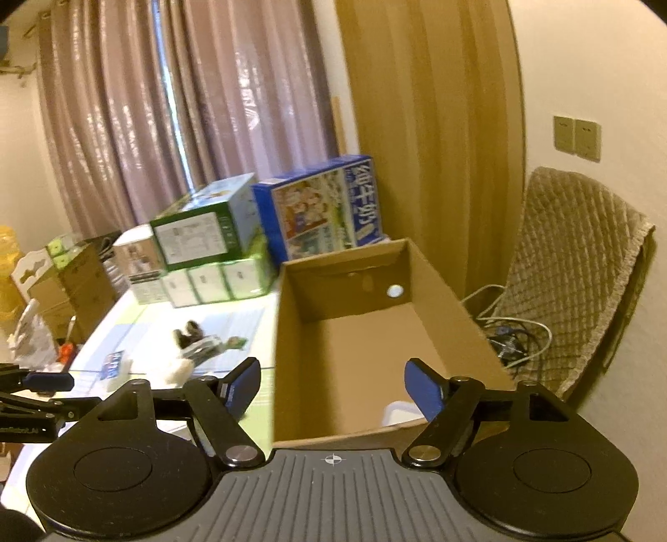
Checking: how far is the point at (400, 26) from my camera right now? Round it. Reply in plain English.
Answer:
The depth of the point at (400, 26) is 56 cm.
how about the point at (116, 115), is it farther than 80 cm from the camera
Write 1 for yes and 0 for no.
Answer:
1
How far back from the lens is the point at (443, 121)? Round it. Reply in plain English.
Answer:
The distance between the lens and the point at (443, 121) is 70 cm.
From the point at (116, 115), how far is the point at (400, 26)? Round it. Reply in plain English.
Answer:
The straight-line distance between the point at (116, 115) and the point at (400, 26) is 157 cm.
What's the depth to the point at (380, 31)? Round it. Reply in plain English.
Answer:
The distance between the lens and the point at (380, 31) is 57 cm.
